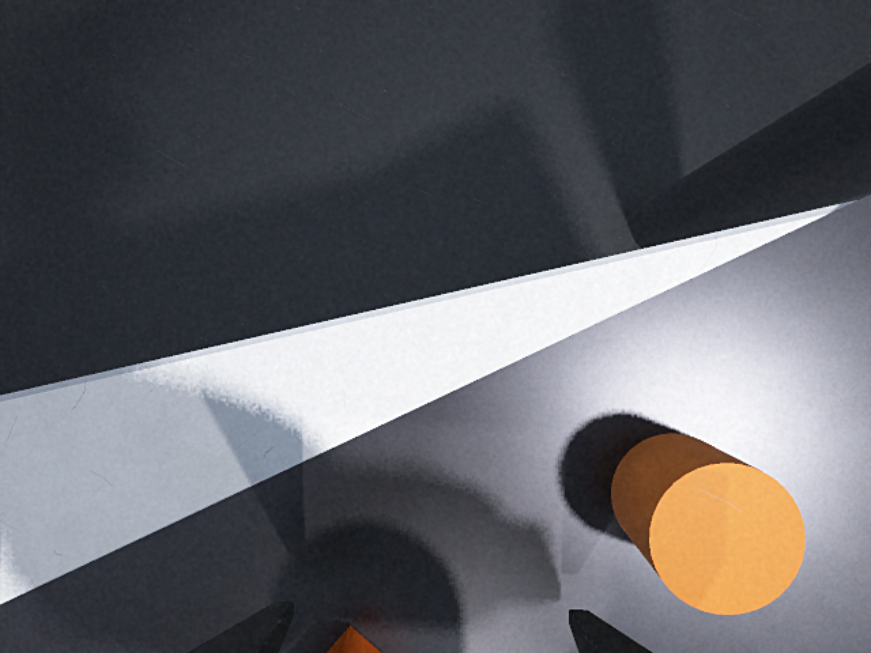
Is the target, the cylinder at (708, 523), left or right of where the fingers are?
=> From what I can see, right.
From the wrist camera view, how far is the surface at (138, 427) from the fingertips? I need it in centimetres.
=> It's 10.1 cm.
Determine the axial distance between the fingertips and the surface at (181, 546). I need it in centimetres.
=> Approximately 1.5 cm.
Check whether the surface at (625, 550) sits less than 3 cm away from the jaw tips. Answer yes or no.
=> no
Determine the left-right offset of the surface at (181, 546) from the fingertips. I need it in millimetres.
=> About 75 mm left.
